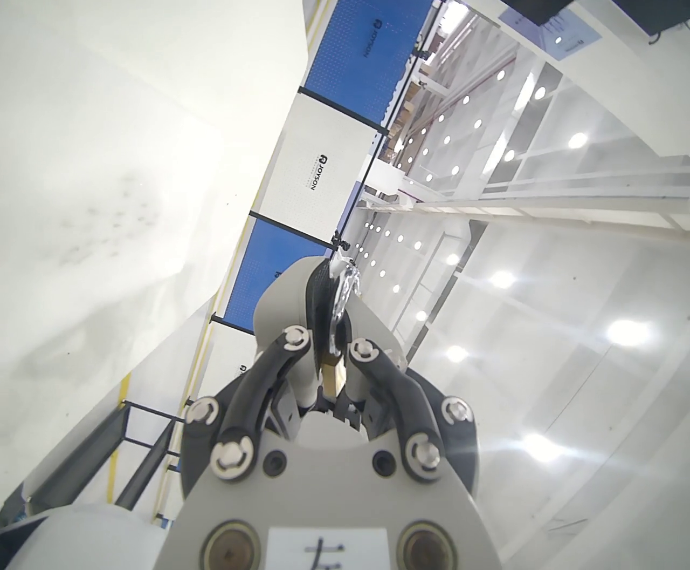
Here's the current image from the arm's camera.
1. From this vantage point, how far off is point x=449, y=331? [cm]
953 centimeters.
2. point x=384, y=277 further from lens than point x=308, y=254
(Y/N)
Y.
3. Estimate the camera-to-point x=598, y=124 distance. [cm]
601 centimeters.
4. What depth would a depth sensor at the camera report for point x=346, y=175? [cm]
308 centimeters.
